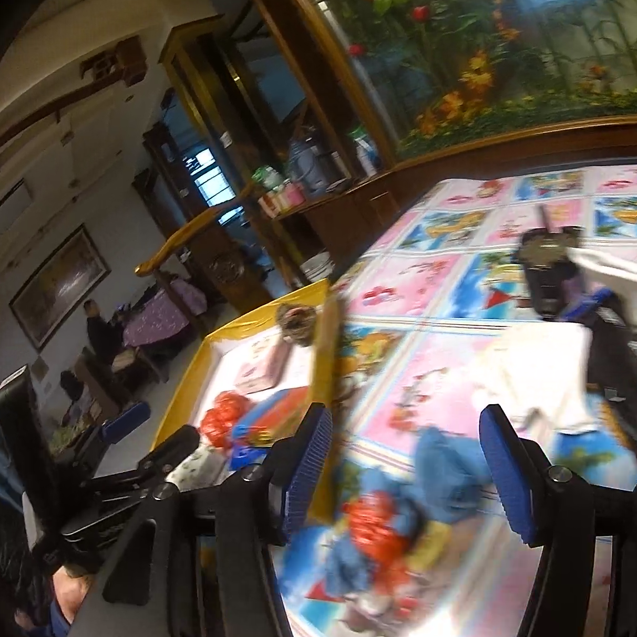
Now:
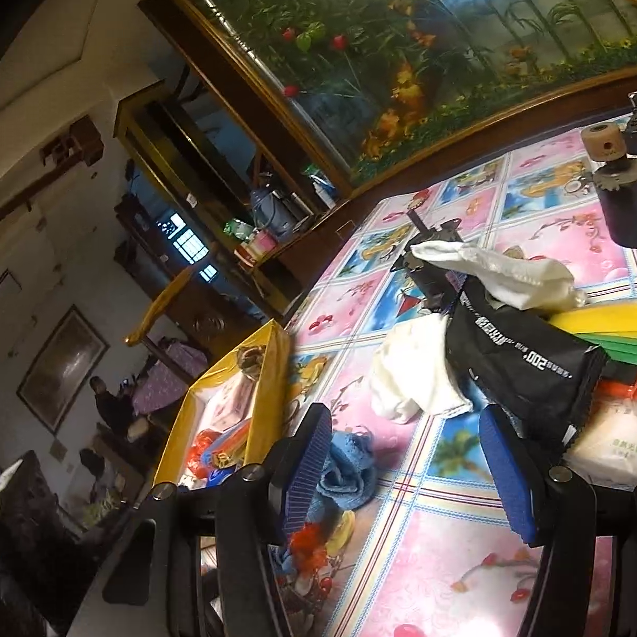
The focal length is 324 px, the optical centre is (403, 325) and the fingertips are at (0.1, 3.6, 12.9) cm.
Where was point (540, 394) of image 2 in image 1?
out of view
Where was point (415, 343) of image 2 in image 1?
[547, 349]
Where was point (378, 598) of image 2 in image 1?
[482, 623]
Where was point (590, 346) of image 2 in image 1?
out of view
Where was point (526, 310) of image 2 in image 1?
out of view
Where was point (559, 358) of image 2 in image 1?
out of view
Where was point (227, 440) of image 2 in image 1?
[271, 413]
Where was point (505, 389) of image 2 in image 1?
out of view
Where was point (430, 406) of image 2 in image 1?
[557, 418]
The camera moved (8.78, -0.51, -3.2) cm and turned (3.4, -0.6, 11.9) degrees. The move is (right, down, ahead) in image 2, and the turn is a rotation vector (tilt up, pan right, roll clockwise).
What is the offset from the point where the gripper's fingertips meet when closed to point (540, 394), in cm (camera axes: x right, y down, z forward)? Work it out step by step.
Match in image 1: out of view, so can't triangulate
Estimated depth ~ 13.1 cm
Right of the camera ~ 6.0 cm
Down from the camera ~ 3.1 cm
From the fingertips = (right, down, depth) - fingertips = (6.0, 3.1, 13.1) - (0.1, 3.6, 12.9) = (5.9, -0.5, 0.2) cm
Is that point where the fingertips would close? no
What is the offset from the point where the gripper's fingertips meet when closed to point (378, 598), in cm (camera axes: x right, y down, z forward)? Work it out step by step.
Match in image 1: (482, 623)
Lens distortion: too large to triangulate
Estimated depth ~ 13.4 cm
Right of the camera ~ -1.4 cm
Down from the camera ~ 15.5 cm
From the fingertips = (right, down, depth) - fingertips = (-1.4, 15.5, 13.4) - (0.1, 3.6, 12.9) = (-1.5, 11.9, 0.5) cm
Is that point where the fingertips would close? no
